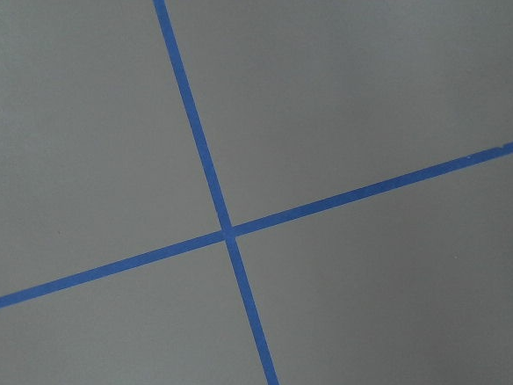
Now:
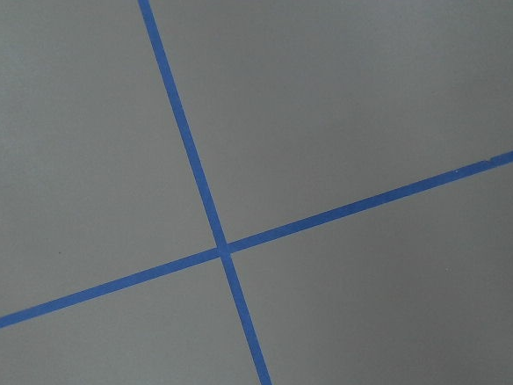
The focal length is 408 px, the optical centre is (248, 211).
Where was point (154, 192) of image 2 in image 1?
[158, 172]
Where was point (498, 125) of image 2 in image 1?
[512, 111]
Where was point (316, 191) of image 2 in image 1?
[324, 174]
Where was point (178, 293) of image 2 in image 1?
[181, 276]
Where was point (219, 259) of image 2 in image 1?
[223, 242]
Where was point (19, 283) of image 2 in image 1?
[18, 263]
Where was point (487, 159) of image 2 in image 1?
[500, 146]
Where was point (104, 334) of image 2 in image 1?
[104, 316]
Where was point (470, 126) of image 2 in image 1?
[484, 111]
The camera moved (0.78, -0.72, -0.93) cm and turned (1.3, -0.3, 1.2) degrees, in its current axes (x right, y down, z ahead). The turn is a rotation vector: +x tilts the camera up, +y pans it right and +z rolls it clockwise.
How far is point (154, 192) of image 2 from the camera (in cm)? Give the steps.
Same point in image 1: (158, 172)
Lens distortion: small
With the camera's turn undone = (158, 172) rotated by (-1.3, 0.3, -1.2) degrees = (160, 183)
Disparity in y = 183 - 192 = -9 px, too small to triangulate
Estimated depth ≈ 39.6 cm
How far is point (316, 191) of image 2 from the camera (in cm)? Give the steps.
Same point in image 1: (324, 174)
Lens distortion: small
With the camera's turn undone = (324, 174) rotated by (-1.3, 0.3, -1.2) degrees = (325, 182)
Disparity in x = 325 - 316 = 9 px, too small to triangulate
Estimated depth ≈ 39.4 cm
